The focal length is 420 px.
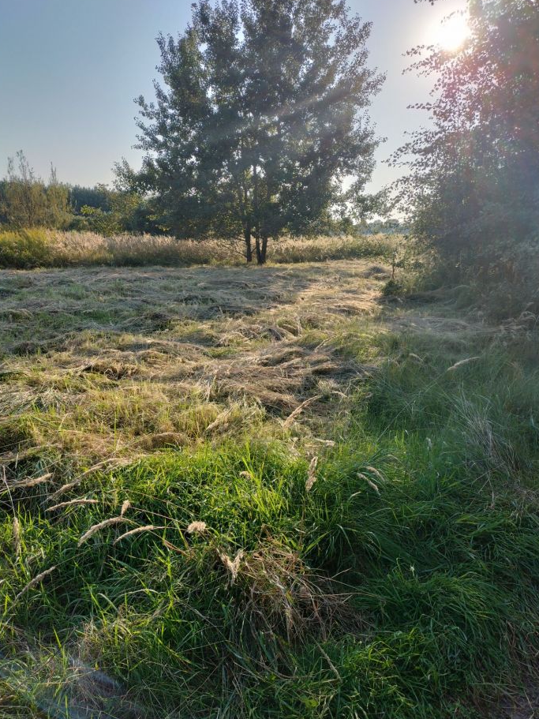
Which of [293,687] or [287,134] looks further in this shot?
[287,134]

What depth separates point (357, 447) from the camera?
2.30 metres

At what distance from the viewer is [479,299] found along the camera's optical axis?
5.88m

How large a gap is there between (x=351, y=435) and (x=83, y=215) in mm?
30519

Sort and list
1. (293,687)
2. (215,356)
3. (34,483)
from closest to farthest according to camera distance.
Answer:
(293,687) < (34,483) < (215,356)

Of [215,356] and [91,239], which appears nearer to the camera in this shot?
[215,356]

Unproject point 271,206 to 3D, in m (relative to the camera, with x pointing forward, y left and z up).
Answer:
(15.60, -0.09, 5.68)

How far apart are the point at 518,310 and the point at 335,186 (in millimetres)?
12719

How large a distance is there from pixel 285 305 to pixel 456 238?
2632mm

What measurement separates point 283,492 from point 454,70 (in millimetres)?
6268

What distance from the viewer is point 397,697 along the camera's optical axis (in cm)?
122

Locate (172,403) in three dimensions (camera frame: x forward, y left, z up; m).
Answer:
(2.73, 0.63, -0.29)

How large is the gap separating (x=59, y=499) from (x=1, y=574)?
37 cm

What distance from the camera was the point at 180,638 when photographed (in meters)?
1.33

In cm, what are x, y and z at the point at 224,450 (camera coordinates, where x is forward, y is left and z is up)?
(215, 23, -47)

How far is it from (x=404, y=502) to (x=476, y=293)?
5041 mm

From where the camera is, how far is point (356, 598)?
152cm

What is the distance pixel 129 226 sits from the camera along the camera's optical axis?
23427 millimetres

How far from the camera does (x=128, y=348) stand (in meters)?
4.02

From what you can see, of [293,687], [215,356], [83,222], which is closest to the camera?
[293,687]

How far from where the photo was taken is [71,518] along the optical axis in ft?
5.65

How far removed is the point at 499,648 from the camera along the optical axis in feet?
4.64

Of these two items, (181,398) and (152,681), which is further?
(181,398)
